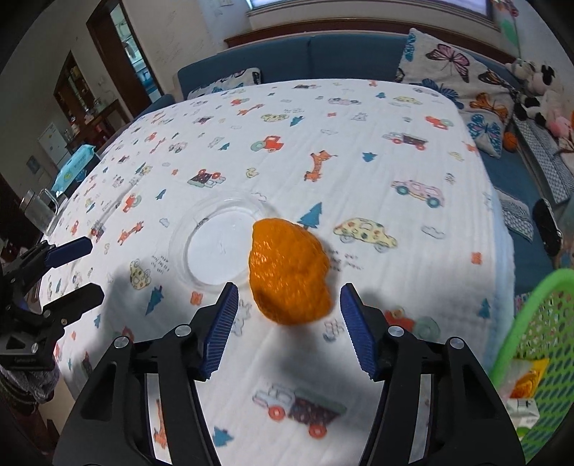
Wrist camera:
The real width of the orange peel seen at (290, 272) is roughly 5.2cm.
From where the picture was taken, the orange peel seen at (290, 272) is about 12.9cm away.
